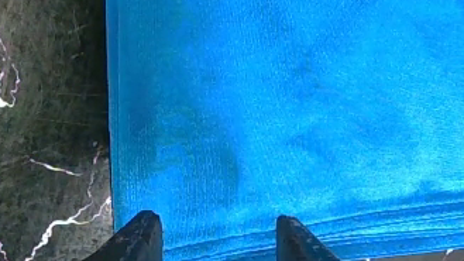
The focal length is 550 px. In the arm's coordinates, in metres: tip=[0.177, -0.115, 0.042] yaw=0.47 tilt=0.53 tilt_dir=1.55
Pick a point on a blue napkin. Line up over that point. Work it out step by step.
Blue napkin: pixel (394, 30)
Spot straight below the gripper: (199, 185)
Error right in the image ≈ 0.064 m
Error up in the image ≈ 0.046 m
Image right, in the arm's axes = (cos(yaw), sin(yaw)) = (cos(0.47), sin(0.47)) = (0.892, 0.453)
Image up, in the arm's axes = (-sin(yaw), cos(yaw)) = (-0.453, 0.892)
Move = error right · image right + error up · image up = 0.064 · (0.892, 0.453) + 0.046 · (-0.453, 0.892) = (0.036, 0.070) m
New position = tip + move = (0.177, -0.115) + (0.036, 0.070) = (0.213, -0.045) m
Distance to move = √(0.036² + 0.070²) = 0.079 m
Lined up before the move (within 0.02 m)? 0.079 ≥ 0.02, so no
